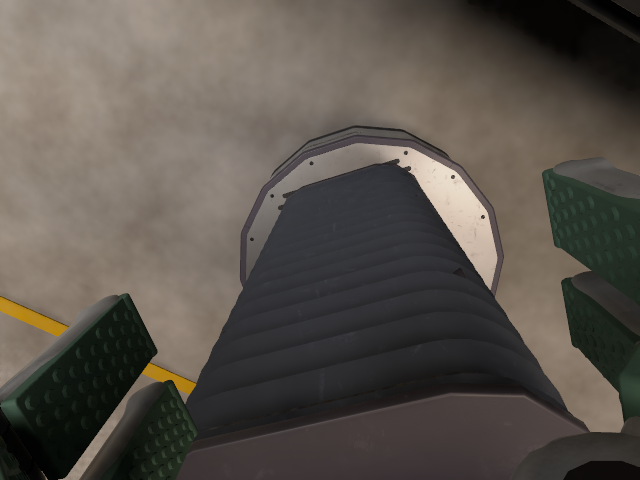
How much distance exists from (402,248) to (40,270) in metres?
1.28

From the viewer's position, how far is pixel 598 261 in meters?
0.09

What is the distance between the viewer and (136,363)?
123mm

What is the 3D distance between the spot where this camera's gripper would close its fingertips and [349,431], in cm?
17.0

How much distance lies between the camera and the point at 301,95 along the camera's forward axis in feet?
3.80

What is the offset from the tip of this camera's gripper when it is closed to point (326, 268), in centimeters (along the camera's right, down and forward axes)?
(-0.1, 1.0, 37.7)

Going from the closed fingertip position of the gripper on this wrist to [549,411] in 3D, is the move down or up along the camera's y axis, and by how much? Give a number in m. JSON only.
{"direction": "down", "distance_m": 0.075}

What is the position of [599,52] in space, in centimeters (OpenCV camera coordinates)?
(66.4, -44.6, 108.7)

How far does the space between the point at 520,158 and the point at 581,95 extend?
0.652 ft

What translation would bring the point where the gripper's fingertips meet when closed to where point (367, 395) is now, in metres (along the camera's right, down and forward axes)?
(0.021, 0.075, 0.155)

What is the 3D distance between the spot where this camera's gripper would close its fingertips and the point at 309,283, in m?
0.37

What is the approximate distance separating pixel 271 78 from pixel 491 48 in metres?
0.54

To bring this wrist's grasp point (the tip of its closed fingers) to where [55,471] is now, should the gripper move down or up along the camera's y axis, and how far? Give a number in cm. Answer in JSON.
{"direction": "down", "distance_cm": 2.5}

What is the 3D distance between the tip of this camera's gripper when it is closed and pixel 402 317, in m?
0.26

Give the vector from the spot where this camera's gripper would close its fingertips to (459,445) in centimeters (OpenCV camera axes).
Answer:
(7.4, 9.9, 14.1)

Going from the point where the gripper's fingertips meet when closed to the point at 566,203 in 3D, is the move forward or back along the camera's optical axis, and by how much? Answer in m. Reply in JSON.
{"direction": "back", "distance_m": 0.025}

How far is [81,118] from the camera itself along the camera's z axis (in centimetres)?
121.0

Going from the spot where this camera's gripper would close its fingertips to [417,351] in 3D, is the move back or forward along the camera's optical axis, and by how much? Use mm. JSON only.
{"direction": "forward", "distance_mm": 184}

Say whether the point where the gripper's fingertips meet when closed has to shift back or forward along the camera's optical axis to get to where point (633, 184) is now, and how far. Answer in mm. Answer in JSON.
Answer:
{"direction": "back", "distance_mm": 43}

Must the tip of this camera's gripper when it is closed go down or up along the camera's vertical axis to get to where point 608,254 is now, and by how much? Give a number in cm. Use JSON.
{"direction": "up", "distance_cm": 1.9}
